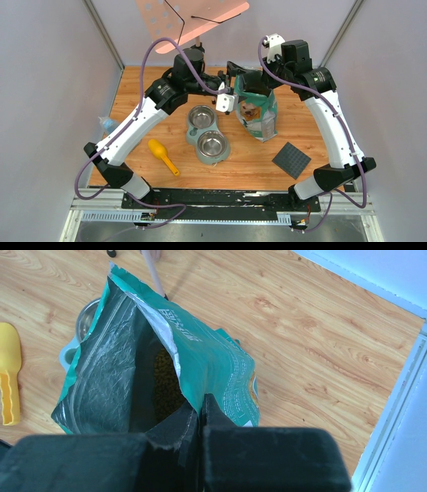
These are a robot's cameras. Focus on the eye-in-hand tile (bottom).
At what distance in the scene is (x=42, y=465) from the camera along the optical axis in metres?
0.031

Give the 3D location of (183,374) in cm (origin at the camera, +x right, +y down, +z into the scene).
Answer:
(-1.4, 0.2, 11.2)

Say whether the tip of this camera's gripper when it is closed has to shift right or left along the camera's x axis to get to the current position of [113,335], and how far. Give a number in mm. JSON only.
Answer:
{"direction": "left", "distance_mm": 64}

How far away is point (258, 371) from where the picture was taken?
49.6cm

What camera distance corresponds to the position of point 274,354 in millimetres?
500

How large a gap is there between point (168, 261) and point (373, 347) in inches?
20.84

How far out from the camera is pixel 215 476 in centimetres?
3.0

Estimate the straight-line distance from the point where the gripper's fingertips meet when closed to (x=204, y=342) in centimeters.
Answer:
4.0

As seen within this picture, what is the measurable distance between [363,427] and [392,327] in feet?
0.820

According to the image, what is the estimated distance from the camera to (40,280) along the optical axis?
0.503 m

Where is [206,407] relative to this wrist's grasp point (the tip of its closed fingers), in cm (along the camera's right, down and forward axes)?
(0.4, 0.2, -3.8)

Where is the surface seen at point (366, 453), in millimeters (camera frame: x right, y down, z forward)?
(355, 192, 491)

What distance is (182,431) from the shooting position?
82 millimetres

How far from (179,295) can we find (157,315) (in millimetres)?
410

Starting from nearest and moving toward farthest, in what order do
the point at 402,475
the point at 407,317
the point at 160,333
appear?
the point at 160,333 < the point at 402,475 < the point at 407,317

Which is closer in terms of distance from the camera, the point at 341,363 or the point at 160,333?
the point at 160,333

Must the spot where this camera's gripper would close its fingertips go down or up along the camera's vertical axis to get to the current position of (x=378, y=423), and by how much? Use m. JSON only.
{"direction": "down", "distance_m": 0.106}

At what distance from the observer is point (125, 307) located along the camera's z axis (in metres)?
0.146

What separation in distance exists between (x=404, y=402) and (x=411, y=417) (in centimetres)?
4.0

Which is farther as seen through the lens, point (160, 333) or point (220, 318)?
point (220, 318)

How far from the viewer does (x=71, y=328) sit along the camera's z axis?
0.496m

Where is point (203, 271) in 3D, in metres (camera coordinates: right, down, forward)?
(-0.019, -0.235, 0.514)

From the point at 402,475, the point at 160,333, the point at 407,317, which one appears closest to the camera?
the point at 160,333

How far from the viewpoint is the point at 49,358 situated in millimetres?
489

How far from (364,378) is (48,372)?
0.728m

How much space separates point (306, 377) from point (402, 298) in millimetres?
323

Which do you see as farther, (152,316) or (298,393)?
(298,393)
